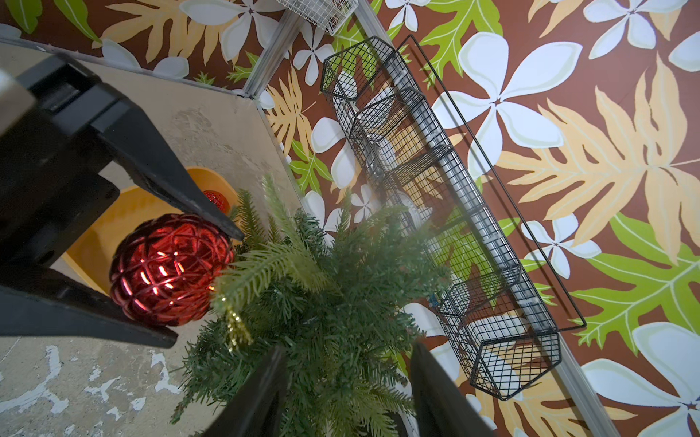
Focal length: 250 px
- In gripper coordinates, how is the red lattice ornament at pixel (170, 268) offset from the fingertips? (Unit: inches) A rough figure will do.
= left: 3; up: 1; forward: 1
